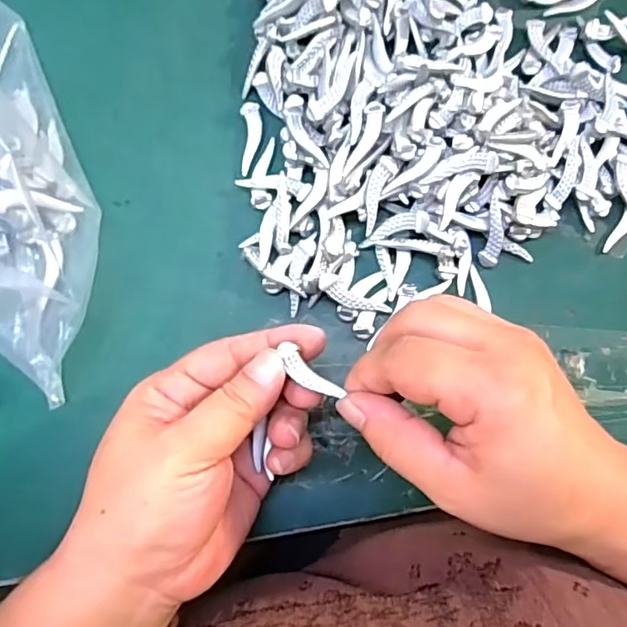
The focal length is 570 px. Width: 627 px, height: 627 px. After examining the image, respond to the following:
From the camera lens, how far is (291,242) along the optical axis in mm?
296

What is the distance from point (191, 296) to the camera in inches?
11.84

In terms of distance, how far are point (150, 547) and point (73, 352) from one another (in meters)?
0.122

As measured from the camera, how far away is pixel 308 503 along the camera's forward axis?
274 mm

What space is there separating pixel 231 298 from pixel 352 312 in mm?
62

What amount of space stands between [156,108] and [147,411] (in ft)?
0.579

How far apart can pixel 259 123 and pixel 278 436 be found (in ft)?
0.562

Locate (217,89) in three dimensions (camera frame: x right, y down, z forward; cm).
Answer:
(-5.0, -12.0, 32.7)

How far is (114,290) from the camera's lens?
301mm

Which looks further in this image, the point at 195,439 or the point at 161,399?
the point at 161,399

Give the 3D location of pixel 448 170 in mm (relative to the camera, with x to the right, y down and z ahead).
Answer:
(68, -71, 283)

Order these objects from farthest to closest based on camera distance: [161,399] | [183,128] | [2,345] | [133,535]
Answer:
[183,128]
[2,345]
[161,399]
[133,535]

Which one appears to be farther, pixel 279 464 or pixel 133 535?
pixel 279 464

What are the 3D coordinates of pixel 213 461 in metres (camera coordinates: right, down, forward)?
(-0.037, 0.056, 0.216)

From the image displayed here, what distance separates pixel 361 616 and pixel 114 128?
0.267 meters

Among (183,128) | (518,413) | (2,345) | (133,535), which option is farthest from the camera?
(183,128)

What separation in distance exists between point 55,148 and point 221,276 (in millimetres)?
104

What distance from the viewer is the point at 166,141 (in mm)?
322

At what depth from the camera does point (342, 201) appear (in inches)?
11.47

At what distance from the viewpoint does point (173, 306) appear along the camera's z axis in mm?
300

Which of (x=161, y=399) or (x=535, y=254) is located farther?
(x=535, y=254)

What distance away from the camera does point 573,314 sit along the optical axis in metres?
0.290

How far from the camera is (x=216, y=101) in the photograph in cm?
32.6
